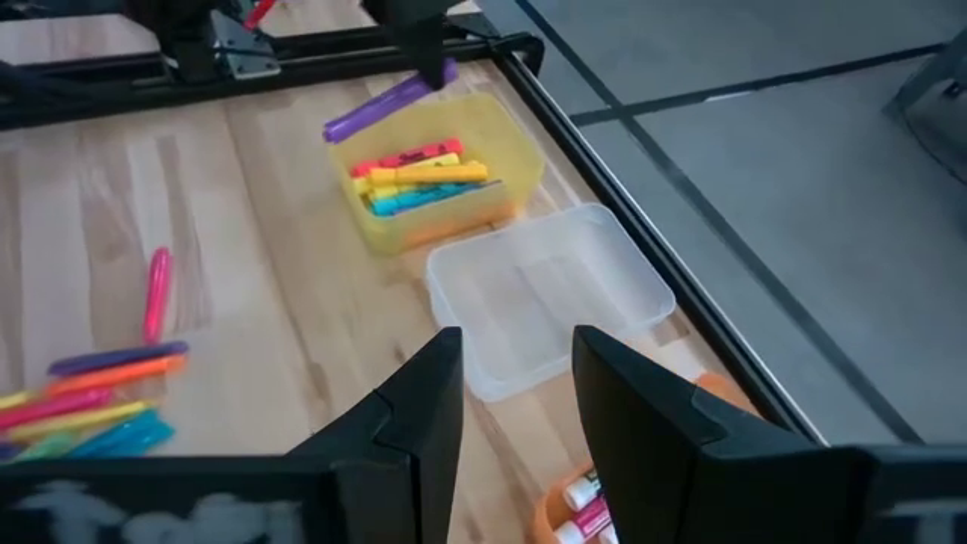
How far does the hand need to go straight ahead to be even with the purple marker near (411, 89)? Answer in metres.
0.323 metres
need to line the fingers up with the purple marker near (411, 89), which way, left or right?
left
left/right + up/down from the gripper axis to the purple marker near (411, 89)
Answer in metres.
left 0.067 metres, then up 0.051 metres
